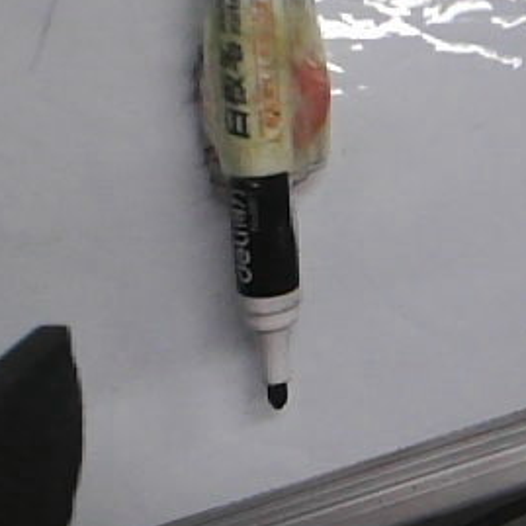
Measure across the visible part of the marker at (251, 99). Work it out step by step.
Real size: about 1.5 cm
Endpoints: (222, 102), (290, 97)
Apparent size = sqrt((290 - 222)^2 + (102 - 97)^2) = 68 px
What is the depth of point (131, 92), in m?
0.22
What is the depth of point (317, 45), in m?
0.22
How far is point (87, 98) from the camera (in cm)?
22.2
